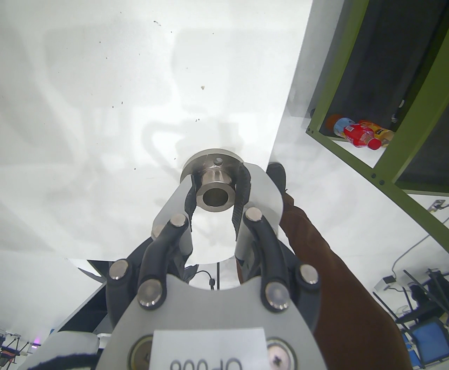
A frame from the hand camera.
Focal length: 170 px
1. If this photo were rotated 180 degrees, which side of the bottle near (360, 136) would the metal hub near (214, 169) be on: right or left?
right
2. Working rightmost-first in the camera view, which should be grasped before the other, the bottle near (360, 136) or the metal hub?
the bottle
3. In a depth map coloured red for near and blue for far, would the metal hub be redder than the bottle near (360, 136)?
yes
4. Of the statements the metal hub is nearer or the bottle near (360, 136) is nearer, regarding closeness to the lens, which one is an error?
the bottle is nearer
